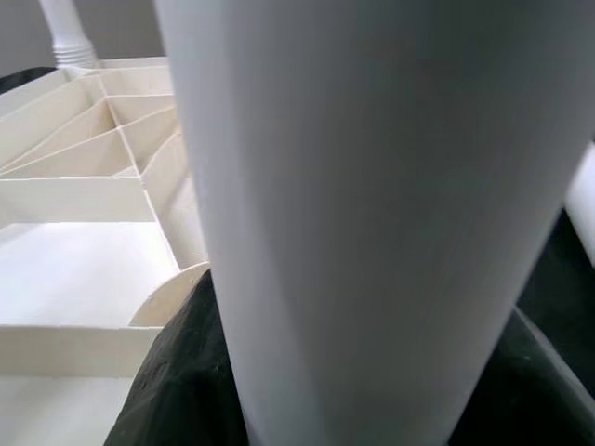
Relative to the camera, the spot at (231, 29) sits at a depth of 3.8 centimetres.
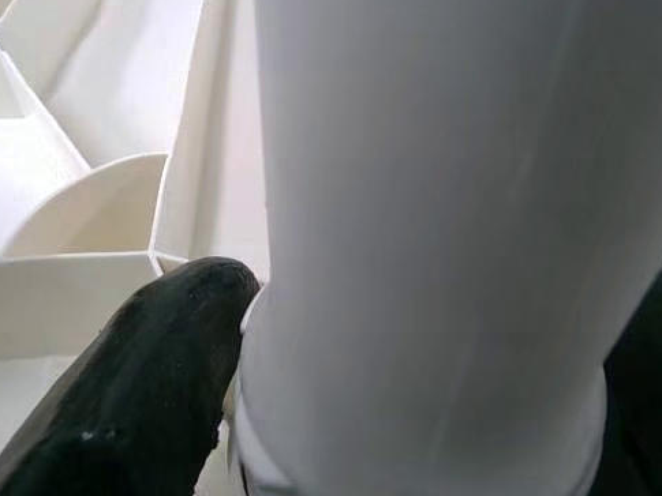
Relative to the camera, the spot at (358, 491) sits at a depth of 6.0 centimetres.
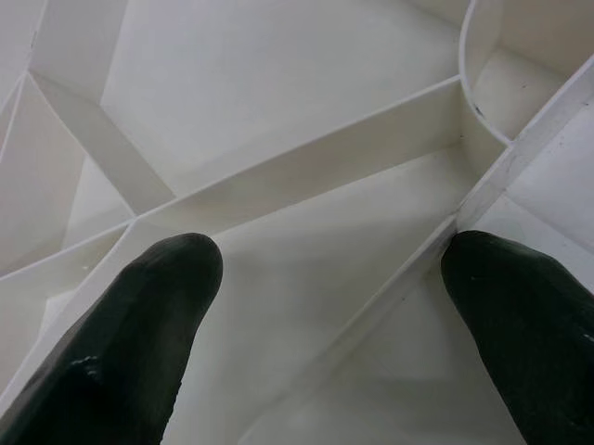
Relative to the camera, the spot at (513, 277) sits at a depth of 7.1 centimetres.
